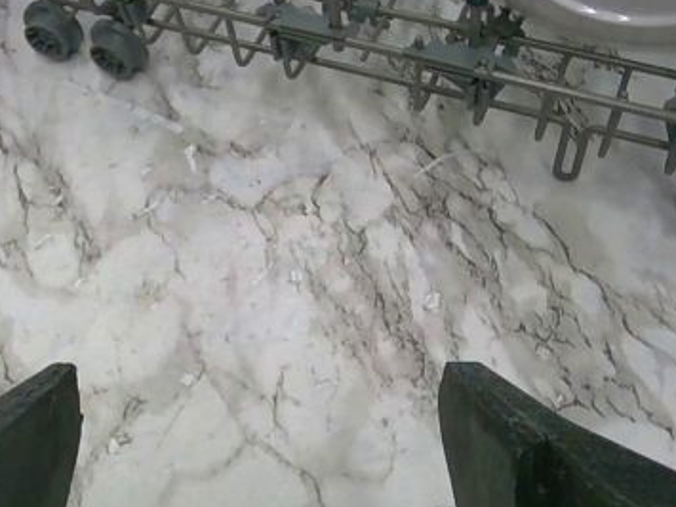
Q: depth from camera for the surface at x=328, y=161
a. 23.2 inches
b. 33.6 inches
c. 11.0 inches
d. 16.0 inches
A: d.
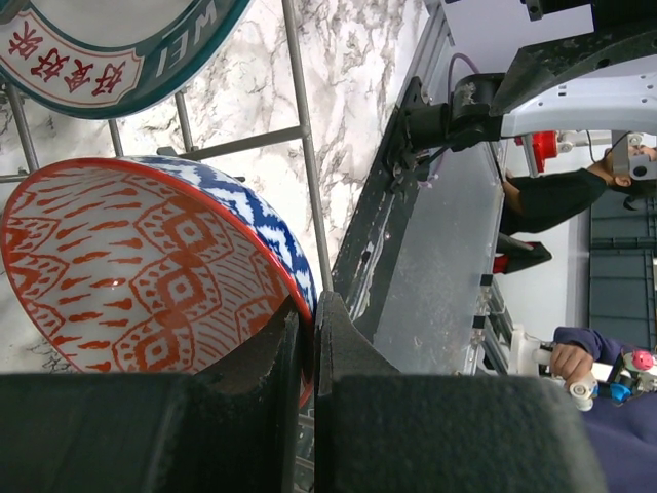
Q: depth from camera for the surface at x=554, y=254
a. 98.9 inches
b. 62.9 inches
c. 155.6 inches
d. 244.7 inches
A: a.
